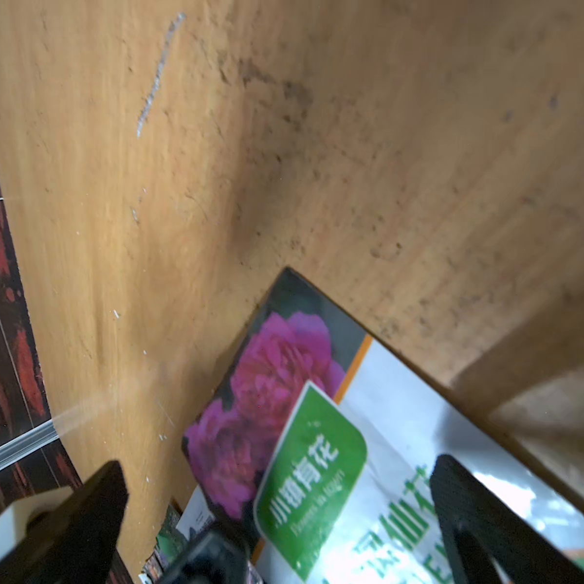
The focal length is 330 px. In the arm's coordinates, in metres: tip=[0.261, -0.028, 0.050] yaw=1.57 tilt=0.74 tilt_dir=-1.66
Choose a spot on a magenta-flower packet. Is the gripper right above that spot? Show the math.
Magenta-flower packet: pixel (283, 385)
Spot straight below the gripper: (345, 401)
Gap right in the picture ≈ -0.028 m
Gap up in the picture ≈ -0.006 m, ignoring height (the point only appears above the landing spot because of the viewpoint)
Picture right, in the arm's axes = (cos(yaw), sin(yaw)) = (cos(1.57), sin(1.57)) = (0.001, 1.000)
Picture up, in the arm's axes = (-sin(yaw), cos(yaw)) = (-1.000, 0.001)
Move = gap right × picture right + gap up × picture up = -0.028 × (0.001, 1.000) + (-0.006) × (-1.000, 0.001) = (0.006, -0.028) m
Target = tip + move = (0.261, -0.028) + (0.006, -0.028) = (0.267, -0.056) m
Distance to move = √(0.006² + (-0.028)²) = 0.029 m
Lined up (within 0.02 m)? 0.029 ≥ 0.02, so no
